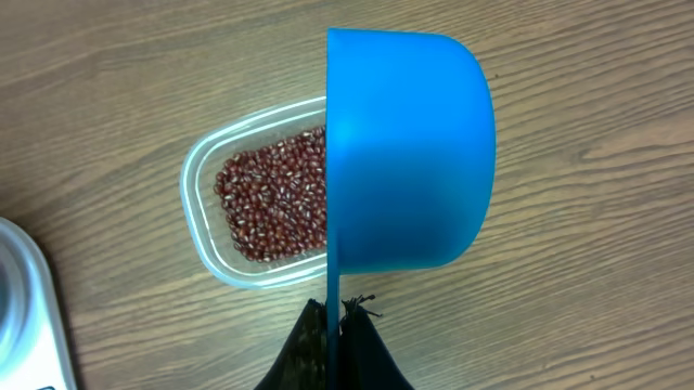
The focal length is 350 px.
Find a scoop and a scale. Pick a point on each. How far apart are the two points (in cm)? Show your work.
Scoop: at (410, 147), depth ~ 8.0 cm
Scale: at (35, 355), depth ~ 27.9 cm
Offset across the image ~ 29.8 cm
Depth offset = 27.9 - 8.0 = 19.9 cm
Straight-line distance = sqrt(offset across the image**2 + depth offset**2) = sqrt(29.8**2 + 19.9**2) = 35.8 cm
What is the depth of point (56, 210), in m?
0.308
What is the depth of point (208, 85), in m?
0.317
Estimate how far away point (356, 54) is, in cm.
8.7
